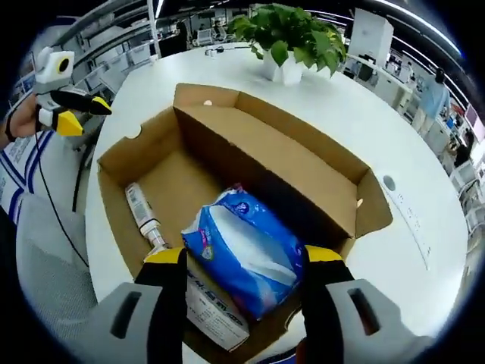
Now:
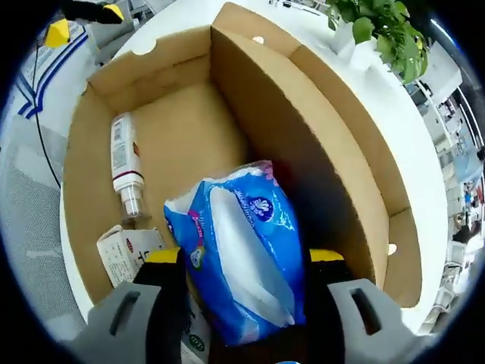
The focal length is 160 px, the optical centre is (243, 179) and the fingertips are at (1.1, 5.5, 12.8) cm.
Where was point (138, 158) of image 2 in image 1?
[152, 210]
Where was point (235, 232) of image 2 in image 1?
[231, 224]
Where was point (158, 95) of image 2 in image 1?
[152, 164]
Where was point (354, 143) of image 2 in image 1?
[300, 149]
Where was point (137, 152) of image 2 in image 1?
[150, 206]
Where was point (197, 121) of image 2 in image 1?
[185, 175]
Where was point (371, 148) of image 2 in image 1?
[320, 145]
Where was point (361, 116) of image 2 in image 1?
[302, 128]
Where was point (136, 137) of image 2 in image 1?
[146, 197]
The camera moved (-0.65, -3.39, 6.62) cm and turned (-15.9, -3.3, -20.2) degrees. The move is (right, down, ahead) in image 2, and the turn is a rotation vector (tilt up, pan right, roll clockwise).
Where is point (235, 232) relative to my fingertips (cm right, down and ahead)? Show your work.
Match in image 1: (231, 224)
Lens distortion: small
Without the rotation = (231, 224) rotated by (15.9, 3.3, 20.2) degrees = (234, 174)
Shift in y = 174 − 232 = -58 px
Pixels from centre = 174 − 179 = -5 px
Depth = (focal length × move down − pixels from centre × move ahead) / shift = (160 × (-3.39) − (-5) × 6.62) / (-58) = (-542.4 − (-33.1)) / (-58) = -509.3 / (-58) = 8.8 cm
Right of the camera = (x − centre x) × depth / focal length = (235 − 243) × 8.8 / 160 = -0.4 cm
Down from the camera = (y − centre y) × depth / focal length = (232 − 179) × 8.8 / 160 = 2.9 cm
From the fingertips = (right, down, depth) − fingertips = (-0.4, 2.9, 8.8) − (1.1, 5.5, 12.8) = (-1.5, -2.6, -4.0) cm
Between the fingers? no
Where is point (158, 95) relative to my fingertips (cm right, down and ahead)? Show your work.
Match in image 1: (152, 164)
Lens distortion: too large to triangulate
Depth ≈ 16.5 cm
Right of the camera ≈ -10.9 cm
Down from the camera ≈ -10.9 cm
From the fingertips = (right, down, depth) − fingertips = (-10.9, -10.9, 16.5) − (1.1, 5.5, 12.8) = (-12.0, -16.4, 3.7) cm
Between the fingers? no
